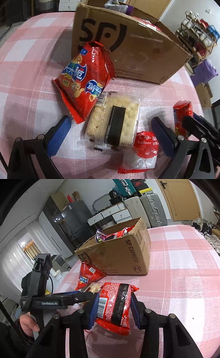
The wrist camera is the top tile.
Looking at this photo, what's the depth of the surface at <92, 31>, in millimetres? 114
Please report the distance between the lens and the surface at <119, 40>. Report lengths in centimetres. 12.8
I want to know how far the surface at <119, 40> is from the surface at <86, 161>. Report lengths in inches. 7.4
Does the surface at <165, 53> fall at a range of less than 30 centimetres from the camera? yep
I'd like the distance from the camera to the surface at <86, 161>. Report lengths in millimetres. 113
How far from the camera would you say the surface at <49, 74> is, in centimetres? 16.5
